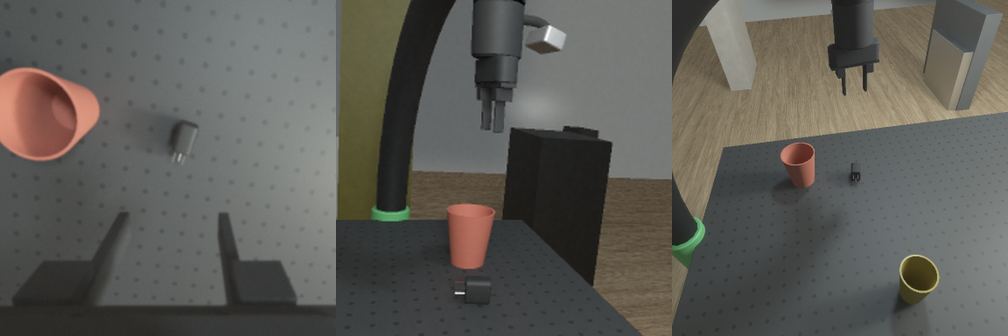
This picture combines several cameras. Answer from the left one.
Measured along the approach axis, the fingertips are short of the plug by 22.2 cm.
